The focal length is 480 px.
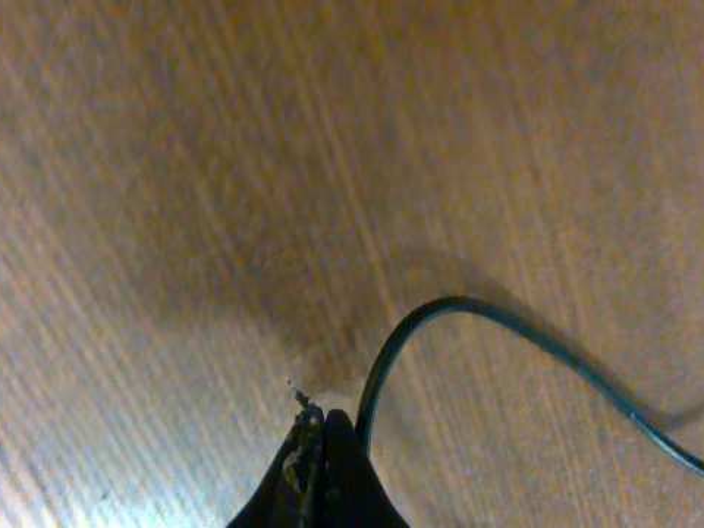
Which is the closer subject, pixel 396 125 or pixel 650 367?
pixel 396 125

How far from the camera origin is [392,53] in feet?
0.325

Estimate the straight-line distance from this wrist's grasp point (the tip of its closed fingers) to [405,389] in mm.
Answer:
25

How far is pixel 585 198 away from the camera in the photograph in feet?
0.378

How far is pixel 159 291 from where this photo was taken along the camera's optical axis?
97 millimetres

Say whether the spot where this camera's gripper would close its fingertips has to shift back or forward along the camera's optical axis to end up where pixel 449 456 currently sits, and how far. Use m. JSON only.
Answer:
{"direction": "forward", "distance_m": 0.023}

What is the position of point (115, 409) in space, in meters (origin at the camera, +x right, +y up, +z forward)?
(-0.050, -0.031, 0.098)

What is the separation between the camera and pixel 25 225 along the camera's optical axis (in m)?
0.089

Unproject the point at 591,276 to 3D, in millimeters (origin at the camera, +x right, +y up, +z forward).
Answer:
(59, -3, 119)

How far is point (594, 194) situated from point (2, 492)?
147 mm

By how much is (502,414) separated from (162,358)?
0.082 m

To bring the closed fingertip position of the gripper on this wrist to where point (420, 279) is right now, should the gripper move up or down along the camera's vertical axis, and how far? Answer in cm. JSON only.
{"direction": "up", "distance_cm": 3.0}

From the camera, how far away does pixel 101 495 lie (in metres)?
0.100

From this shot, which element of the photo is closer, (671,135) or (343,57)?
(343,57)

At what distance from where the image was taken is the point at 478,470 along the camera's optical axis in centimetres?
12.1

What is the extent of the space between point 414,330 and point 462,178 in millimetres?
36

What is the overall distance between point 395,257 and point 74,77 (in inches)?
2.88

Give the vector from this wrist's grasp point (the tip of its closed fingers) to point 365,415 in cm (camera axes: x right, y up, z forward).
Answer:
(0.8, -0.1, 1.5)

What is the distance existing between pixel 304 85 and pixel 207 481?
0.089 m

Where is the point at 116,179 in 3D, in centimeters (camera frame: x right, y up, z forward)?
(-4.6, 1.7, 9.2)

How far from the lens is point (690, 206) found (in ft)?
0.401

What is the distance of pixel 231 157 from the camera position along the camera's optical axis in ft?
0.312

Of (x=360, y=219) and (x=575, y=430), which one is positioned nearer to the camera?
(x=360, y=219)

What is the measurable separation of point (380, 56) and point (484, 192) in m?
0.038

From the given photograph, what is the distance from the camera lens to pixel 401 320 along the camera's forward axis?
109 mm
